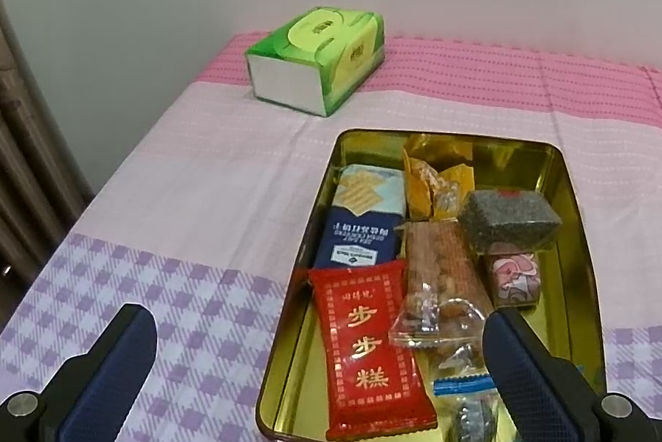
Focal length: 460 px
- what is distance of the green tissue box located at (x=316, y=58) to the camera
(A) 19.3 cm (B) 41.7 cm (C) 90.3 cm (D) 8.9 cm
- (B)
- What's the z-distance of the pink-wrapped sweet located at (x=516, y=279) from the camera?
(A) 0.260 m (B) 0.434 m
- (A)
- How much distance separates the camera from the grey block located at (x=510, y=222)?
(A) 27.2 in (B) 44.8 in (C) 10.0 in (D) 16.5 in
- (C)
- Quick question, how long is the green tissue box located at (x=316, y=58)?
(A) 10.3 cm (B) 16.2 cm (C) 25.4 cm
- (B)
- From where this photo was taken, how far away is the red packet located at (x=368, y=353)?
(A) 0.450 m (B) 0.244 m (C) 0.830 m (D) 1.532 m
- (B)
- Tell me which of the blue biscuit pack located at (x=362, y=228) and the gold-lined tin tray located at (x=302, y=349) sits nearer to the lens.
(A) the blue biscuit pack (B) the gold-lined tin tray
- (B)
